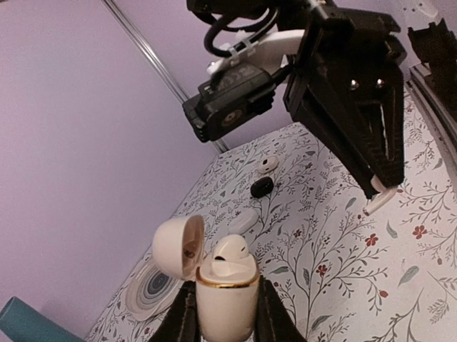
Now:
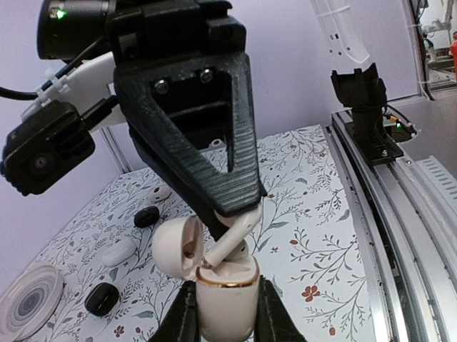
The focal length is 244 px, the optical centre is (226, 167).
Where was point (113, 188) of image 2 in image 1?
[216, 167]
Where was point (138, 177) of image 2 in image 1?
[240, 154]
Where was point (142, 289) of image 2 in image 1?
[273, 249]
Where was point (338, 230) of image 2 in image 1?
[435, 177]
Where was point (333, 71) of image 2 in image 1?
[409, 28]
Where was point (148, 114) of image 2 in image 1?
moved
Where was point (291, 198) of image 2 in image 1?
hidden
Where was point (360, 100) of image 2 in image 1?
[438, 53]
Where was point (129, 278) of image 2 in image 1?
[258, 243]
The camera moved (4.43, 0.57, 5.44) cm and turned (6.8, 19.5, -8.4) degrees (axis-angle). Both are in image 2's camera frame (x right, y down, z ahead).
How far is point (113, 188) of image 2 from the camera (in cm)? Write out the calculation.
Match in image 1: (216, 167)
Lens distortion: too large to triangulate
Depth by eye ≈ 72.3 cm
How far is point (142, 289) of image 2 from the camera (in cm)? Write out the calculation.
Match in image 1: (273, 249)
Lens distortion: too large to triangulate
Depth by eye ≈ 29.0 cm
